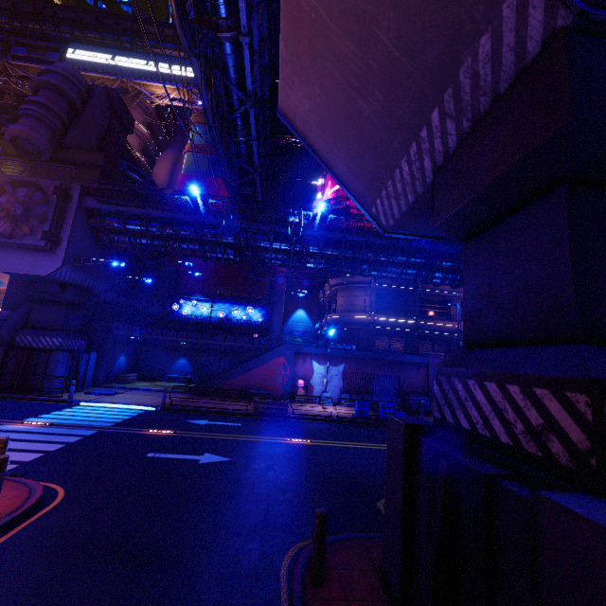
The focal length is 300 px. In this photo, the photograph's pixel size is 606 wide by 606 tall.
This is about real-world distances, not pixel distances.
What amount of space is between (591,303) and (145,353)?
33919 millimetres

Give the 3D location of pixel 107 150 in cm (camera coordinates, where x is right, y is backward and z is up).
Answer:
(-1818, -2817, 1422)

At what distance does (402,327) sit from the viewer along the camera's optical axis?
3281 cm

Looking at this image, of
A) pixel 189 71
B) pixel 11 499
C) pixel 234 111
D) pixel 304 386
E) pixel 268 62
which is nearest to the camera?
pixel 11 499

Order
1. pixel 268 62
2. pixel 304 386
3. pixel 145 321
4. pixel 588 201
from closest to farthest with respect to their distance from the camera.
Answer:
pixel 588 201 → pixel 268 62 → pixel 304 386 → pixel 145 321

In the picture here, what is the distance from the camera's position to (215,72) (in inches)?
446

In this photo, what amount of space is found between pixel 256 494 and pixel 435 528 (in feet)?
20.2

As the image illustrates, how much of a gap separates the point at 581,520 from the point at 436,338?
34396mm

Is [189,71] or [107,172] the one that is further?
[189,71]

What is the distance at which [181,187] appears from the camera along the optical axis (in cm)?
4181

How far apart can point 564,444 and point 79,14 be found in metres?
64.0

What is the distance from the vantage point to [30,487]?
7.33m

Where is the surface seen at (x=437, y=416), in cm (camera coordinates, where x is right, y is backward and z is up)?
(223, -500, -187)

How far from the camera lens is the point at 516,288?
4.14m

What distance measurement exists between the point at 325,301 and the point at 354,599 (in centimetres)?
3984

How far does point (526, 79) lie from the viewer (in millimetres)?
3785

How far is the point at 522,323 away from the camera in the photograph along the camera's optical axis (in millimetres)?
3980

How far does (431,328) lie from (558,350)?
3178 cm

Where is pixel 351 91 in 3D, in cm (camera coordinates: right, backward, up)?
(102, -634, 443)

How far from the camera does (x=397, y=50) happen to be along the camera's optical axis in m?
5.00

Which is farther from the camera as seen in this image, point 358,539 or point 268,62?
point 268,62

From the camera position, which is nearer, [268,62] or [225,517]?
[225,517]

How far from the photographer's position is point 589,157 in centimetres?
339
